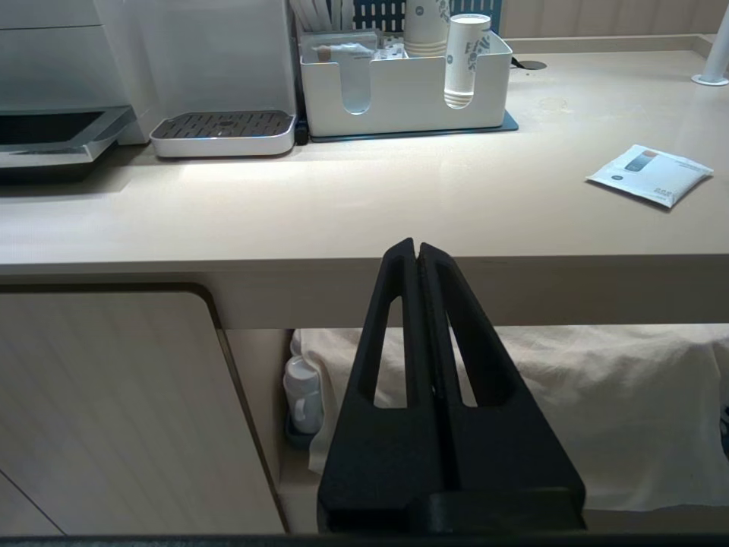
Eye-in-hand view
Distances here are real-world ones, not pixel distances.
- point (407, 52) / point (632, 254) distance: 0.410 m.
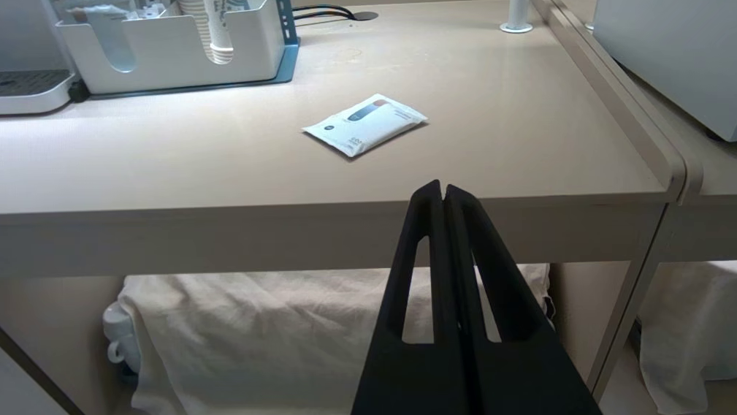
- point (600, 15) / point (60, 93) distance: 0.786 m.
